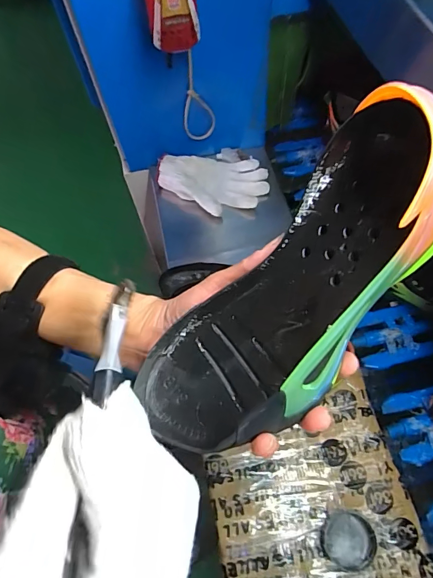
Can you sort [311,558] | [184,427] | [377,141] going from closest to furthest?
[377,141]
[184,427]
[311,558]

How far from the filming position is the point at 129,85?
69.1 centimetres

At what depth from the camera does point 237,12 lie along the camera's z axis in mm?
635

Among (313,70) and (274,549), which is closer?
(274,549)

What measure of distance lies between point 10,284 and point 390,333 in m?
0.54

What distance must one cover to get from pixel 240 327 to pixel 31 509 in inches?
5.82

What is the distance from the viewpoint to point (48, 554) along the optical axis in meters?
0.17

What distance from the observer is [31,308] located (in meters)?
0.31

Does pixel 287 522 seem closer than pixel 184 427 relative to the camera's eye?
No

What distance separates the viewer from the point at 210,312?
10.82 inches

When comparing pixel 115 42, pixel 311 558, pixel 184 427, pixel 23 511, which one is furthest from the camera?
pixel 115 42

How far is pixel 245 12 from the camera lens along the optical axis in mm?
632

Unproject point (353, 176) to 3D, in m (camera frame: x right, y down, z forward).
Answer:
(0.079, -0.065, 0.229)

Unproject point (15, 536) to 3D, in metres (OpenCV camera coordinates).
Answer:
(-0.081, 0.100, 0.169)

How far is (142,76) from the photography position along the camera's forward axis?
0.67 m

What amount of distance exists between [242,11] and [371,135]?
54.8cm

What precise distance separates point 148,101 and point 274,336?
23.68 inches

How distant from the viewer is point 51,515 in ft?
0.57

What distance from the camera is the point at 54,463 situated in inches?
7.15

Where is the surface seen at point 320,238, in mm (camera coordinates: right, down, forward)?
(62, -30, 239)

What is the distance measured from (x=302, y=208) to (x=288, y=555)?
437 millimetres

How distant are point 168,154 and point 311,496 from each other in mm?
617

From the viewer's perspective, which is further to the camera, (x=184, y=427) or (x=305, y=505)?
(x=305, y=505)
